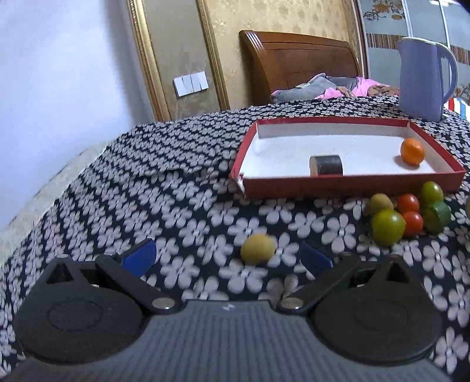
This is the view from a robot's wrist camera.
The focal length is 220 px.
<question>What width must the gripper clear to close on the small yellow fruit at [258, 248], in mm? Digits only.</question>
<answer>30</answer>
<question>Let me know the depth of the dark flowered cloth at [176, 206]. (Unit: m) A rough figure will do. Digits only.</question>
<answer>0.28</answer>
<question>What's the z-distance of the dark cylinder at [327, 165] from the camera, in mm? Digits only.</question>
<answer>229</answer>
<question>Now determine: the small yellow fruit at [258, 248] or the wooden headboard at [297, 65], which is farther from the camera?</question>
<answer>wooden headboard</answer>
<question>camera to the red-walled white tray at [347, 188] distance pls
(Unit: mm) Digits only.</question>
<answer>209</answer>
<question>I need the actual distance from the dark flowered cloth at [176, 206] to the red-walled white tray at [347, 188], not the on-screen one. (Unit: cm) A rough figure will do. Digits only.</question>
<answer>21</answer>
